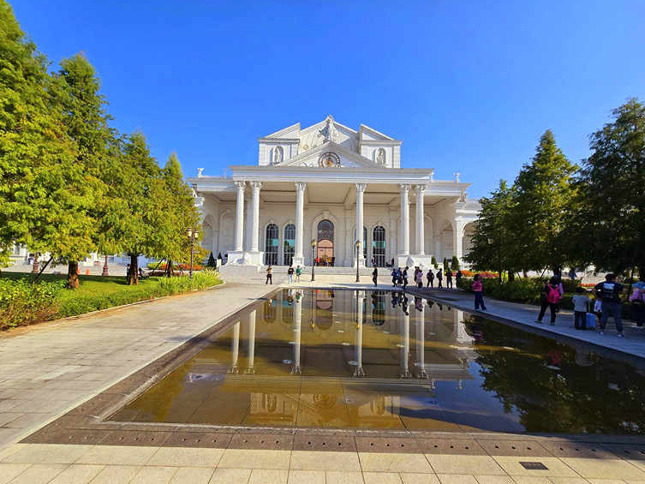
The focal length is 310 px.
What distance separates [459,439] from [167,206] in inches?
741

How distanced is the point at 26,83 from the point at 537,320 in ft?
57.2

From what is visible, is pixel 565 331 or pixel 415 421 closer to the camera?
pixel 415 421

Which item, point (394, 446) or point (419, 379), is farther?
point (419, 379)

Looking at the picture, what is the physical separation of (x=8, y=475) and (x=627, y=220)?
16.0 meters

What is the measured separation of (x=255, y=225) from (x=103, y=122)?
22.2m

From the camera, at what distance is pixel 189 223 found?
839 inches

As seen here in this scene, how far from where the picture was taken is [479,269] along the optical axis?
21.3 metres

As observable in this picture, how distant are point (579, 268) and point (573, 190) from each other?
4172 mm

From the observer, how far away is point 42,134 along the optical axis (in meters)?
9.52

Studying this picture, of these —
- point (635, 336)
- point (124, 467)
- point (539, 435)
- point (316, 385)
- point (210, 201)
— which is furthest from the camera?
point (210, 201)

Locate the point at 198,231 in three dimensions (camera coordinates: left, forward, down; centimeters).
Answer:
(921, 2251, -76)

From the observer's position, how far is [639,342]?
760 cm

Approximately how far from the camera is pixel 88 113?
1301 centimetres

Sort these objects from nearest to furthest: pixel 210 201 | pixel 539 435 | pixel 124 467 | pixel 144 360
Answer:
pixel 124 467 < pixel 539 435 < pixel 144 360 < pixel 210 201

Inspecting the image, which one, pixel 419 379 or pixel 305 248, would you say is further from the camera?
pixel 305 248

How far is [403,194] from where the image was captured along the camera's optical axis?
3564 centimetres

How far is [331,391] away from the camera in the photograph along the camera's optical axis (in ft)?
14.2

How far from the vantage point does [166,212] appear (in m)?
16.9

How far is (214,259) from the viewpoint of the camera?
3901 cm

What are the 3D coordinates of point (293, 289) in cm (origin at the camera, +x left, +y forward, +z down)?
(209, 2167, 334)

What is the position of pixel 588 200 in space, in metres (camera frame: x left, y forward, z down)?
(-10.54, 12.47, -1.66)

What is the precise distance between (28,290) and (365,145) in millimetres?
41398
